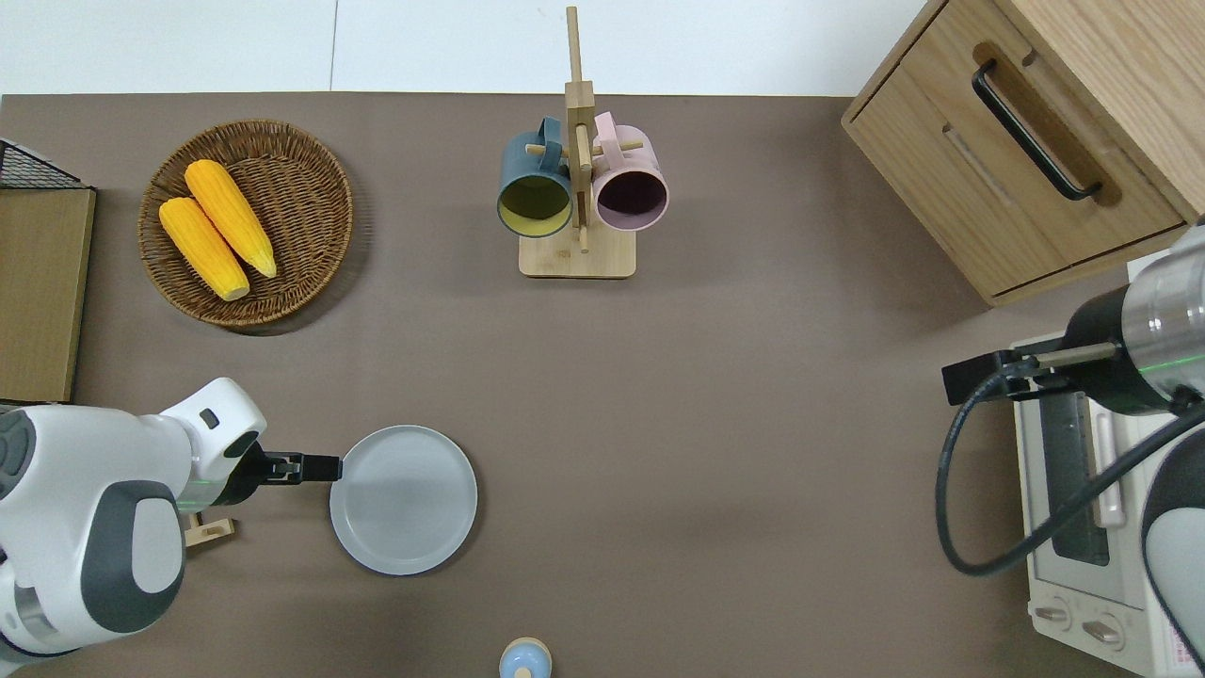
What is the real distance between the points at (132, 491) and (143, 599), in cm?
7.8
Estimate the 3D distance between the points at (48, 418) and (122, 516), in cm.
8.6
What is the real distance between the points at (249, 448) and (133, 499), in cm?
16.1
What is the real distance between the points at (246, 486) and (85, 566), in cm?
18.9
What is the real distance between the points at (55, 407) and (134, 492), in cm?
8.3
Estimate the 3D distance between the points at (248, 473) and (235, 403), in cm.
8.6
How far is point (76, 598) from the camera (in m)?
0.444
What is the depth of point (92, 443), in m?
0.477
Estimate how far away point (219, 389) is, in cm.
59.6
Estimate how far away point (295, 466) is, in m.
0.665
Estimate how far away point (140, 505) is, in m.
0.486
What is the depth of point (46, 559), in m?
0.443
